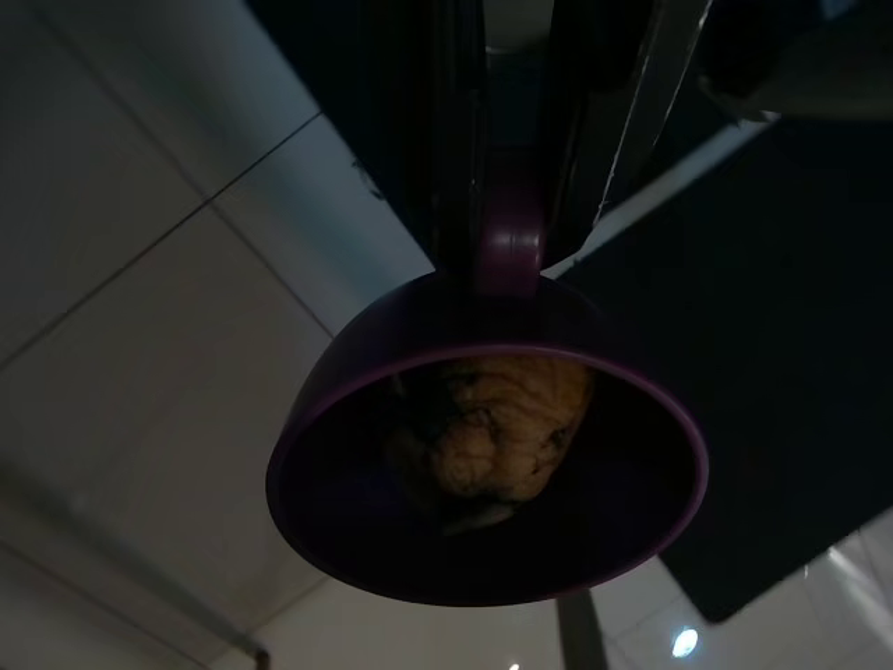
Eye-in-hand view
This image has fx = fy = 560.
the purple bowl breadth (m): 0.082
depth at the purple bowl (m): 0.136
